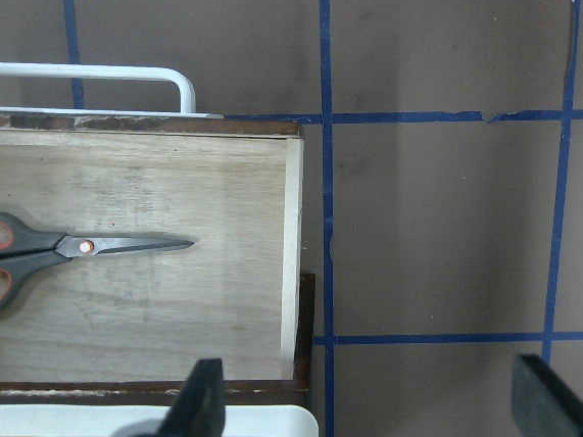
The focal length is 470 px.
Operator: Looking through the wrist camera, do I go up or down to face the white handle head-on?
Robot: up
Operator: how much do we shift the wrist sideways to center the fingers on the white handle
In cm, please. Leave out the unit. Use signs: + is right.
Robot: -22.5
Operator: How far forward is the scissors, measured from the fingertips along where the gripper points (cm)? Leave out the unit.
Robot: 18.7
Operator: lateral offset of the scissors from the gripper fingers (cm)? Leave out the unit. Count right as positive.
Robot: -23.3
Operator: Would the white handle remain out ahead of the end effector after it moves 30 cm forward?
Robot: No.
